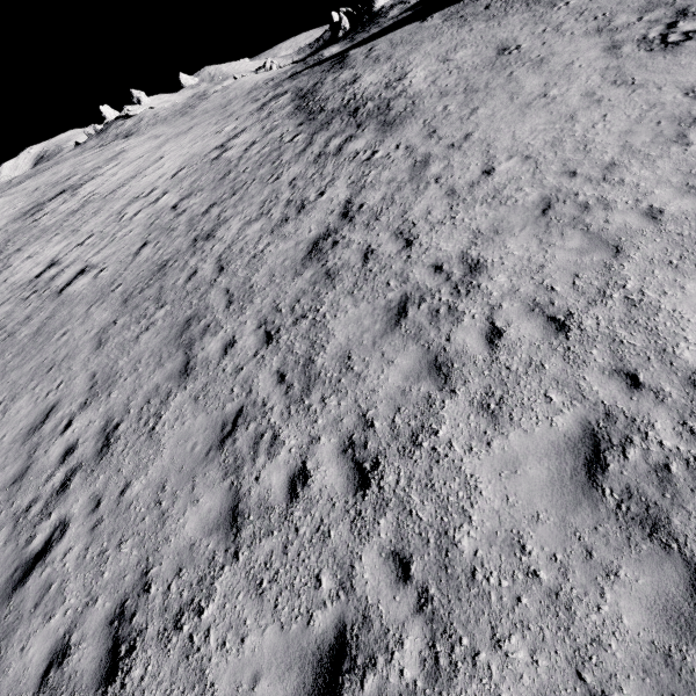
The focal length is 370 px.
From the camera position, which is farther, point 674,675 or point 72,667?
point 72,667

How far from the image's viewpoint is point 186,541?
5.80 meters

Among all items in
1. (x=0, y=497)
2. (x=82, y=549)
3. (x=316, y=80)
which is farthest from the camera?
(x=316, y=80)

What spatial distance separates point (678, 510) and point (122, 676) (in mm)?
7107

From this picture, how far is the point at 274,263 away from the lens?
10551 millimetres

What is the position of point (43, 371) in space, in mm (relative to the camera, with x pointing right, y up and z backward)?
(-8853, -695, -10703)

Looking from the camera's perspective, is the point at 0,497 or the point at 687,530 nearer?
the point at 687,530

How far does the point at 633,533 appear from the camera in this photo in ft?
13.8

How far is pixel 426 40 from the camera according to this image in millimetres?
20627

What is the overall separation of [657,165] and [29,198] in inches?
1373

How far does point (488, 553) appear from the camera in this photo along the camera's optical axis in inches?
177

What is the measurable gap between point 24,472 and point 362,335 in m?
8.08

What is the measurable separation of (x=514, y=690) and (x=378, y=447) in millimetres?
3069

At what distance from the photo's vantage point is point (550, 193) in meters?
8.62

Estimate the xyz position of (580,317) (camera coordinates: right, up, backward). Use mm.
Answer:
(3889, 512, -6249)

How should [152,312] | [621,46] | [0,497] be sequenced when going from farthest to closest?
[621,46] → [152,312] → [0,497]

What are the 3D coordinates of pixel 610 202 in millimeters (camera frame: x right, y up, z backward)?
(5463, 3026, -7777)

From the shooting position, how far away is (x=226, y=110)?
2834 cm

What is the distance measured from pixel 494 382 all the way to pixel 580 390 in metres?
1.17

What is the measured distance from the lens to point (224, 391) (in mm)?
7818

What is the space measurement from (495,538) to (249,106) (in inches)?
1171

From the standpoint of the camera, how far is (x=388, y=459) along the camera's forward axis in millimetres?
5678

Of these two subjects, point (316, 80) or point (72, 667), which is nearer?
point (72, 667)
